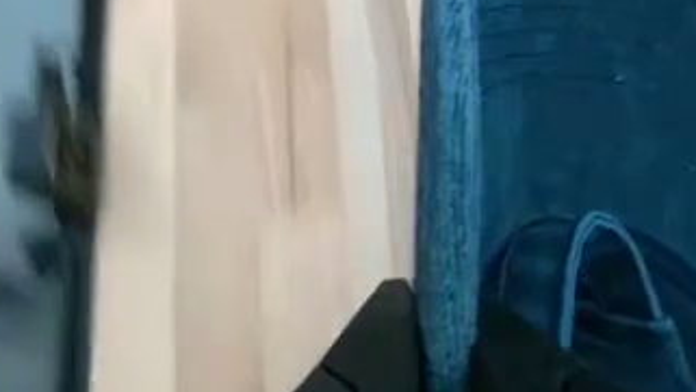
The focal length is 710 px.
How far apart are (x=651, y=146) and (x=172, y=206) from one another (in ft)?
0.965

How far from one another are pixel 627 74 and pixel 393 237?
0.230 metres

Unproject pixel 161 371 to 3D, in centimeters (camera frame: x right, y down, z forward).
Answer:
(-9.6, 9.0, 36.2)

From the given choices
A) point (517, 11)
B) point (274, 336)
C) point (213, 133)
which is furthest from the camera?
point (213, 133)

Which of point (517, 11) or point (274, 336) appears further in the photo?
point (274, 336)

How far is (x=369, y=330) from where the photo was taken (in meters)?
0.084

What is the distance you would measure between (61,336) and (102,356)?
0.097 feet

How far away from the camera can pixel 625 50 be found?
145 millimetres

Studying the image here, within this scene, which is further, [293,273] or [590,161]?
[293,273]

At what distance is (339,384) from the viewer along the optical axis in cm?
7.0

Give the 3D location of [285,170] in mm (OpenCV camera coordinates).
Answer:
(-35, -15, 391)

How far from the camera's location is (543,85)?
14.4 cm

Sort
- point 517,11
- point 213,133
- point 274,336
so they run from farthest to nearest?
1. point 213,133
2. point 274,336
3. point 517,11

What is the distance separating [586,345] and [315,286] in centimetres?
24.1

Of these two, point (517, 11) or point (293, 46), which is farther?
point (293, 46)

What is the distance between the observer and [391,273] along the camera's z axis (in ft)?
1.186

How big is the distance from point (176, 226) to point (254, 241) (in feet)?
0.151

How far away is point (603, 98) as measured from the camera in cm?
14.7

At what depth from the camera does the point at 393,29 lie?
0.413 m

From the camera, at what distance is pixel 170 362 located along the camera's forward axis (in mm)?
362

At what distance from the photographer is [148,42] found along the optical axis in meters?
0.434

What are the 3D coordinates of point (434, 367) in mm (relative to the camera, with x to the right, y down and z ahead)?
(10, 20, 83)

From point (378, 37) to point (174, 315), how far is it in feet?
0.640
